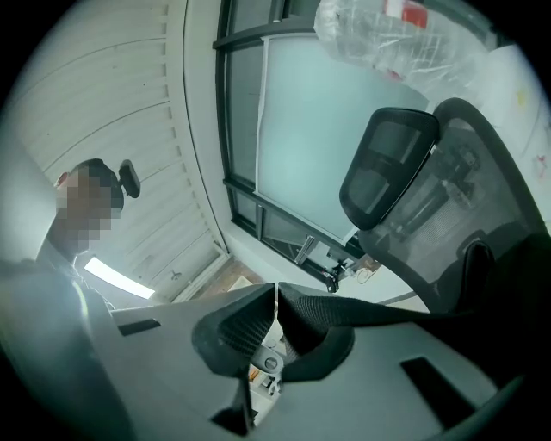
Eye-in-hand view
Operator: dist the surface at x=282, y=230 to the surface at x=195, y=239?
A: 5.6 feet B: 2.8 feet
Robot: A
Operator: Who's closer to the camera, the surface at x=249, y=116 or the surface at x=307, y=272?
A: the surface at x=307, y=272 B: the surface at x=249, y=116
Robot: B
Operator: Tell me the distance from the viewpoint to the surface at x=282, y=230.
A: 18.8 feet B: 6.6 feet C: 11.1 feet D: 3.9 feet
Robot: B
Operator: Say the depth of the surface at x=268, y=161.
A: 7.7 feet B: 4.2 feet C: 2.3 feet
Robot: B
Operator: What is the depth value of the surface at x=272, y=125?
A: 0.8 feet B: 0.4 feet C: 1.6 feet D: 3.3 feet
Robot: D
